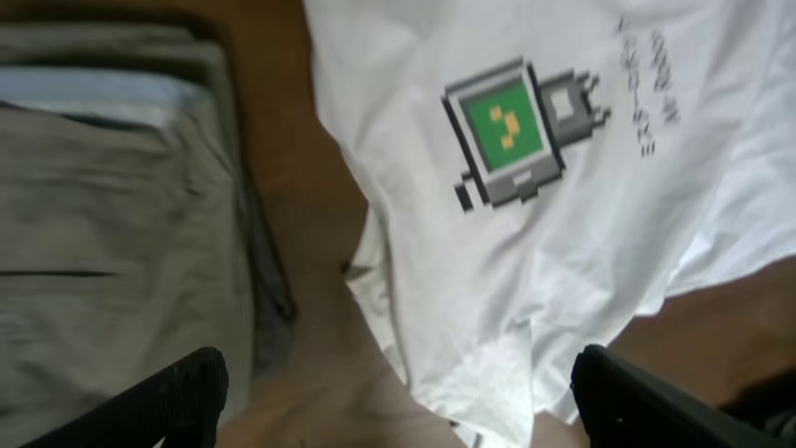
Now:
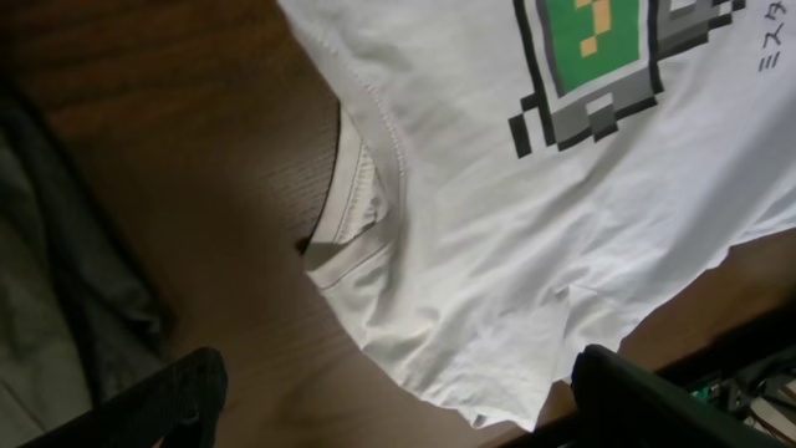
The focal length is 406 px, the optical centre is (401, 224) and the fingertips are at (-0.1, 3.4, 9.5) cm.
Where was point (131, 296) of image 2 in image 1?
[278, 287]
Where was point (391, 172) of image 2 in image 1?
[385, 219]
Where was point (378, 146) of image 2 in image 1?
[373, 201]
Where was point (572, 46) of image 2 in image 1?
[495, 141]
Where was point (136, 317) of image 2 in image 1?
[279, 301]
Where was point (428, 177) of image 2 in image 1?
[401, 223]
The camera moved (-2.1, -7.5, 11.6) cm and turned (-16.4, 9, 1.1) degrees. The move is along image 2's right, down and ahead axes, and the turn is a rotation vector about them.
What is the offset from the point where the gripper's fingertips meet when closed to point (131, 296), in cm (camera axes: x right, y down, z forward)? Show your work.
Match in image 1: (278, 287)
Lens distortion: small
Corrected for the turn = (278, 287) rotated by (16.4, -9, -1.1) degrees = (205, 173)
Disparity in y = 173 - 296 = -123 px
Pixels from centre = 173 - 224 = -51 px
Depth = (focal length * move down - pixels from centre * move ahead) / disparity = (406 * (-7.5) - (-51) * 11.6) / (-123) = (-3045 - (-591.6)) / (-123) = -2453.4 / (-123) = 19.9 cm
Right of the camera: about -13.4 cm
Down from the camera: about 3.6 cm
Offset = (right, down, depth) - fingertips = (-13.4, 3.6, 19.9) - (-0.1, 3.4, 9.5) = (-13.3, 0.2, 10.4) cm
Would closing now pinch that exact spot? no
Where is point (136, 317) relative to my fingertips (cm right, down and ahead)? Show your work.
Match in image 1: (279, 301)
Lens distortion: small
Corrected for the turn = (279, 301) rotated by (16.4, -9, -1.1) degrees = (208, 188)
Disparity in y = 188 - 317 = -129 px
Pixels from centre = 188 - 224 = -36 px
Depth = (focal length * move down - pixels from centre * move ahead) / disparity = (406 * (-7.5) - (-36) * 11.6) / (-129) = (-3045 - (-417.6)) / (-129) = -2627.4 / (-129) = 20.4 cm
Right of the camera: about -13.5 cm
Down from the camera: about 4.7 cm
Offset = (right, down, depth) - fingertips = (-13.5, 4.7, 20.4) - (-0.1, 3.4, 9.5) = (-13.4, 1.3, 10.9) cm
Would closing now pinch that exact spot? no
